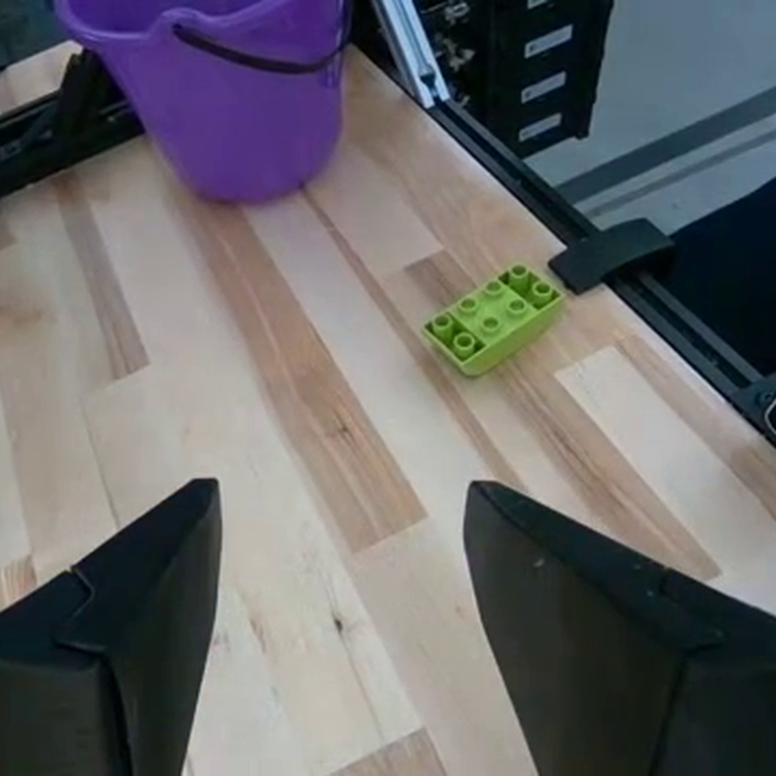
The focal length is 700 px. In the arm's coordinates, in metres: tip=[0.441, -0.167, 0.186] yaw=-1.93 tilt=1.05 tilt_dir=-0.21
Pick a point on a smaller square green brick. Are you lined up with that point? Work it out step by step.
Smaller square green brick: pixel (486, 326)
Where the gripper would land if it went straight down: (442, 766)
Offset right in the image ≈ 0.048 m
Offset up in the image ≈ 0.183 m
Image right, in the arm's axes = (cos(yaw), sin(yaw)) = (cos(-1.93), sin(-1.93)) = (-0.352, -0.936)
Image up, in the arm's axes = (-sin(yaw), cos(yaw)) = (0.936, -0.352)
Move = offset right × image right + offset up × image up = 0.048 × (-0.352, -0.936) + 0.183 × (0.936, -0.352) = (0.154, -0.109) m
New position = tip + move = (0.441, -0.167) + (0.154, -0.109) = (0.595, -0.276) m
Length of the move = √(0.154² + (-0.109)²) = 0.189 m
Lined up (within 0.02 m)? 0.189 ≥ 0.02, so no
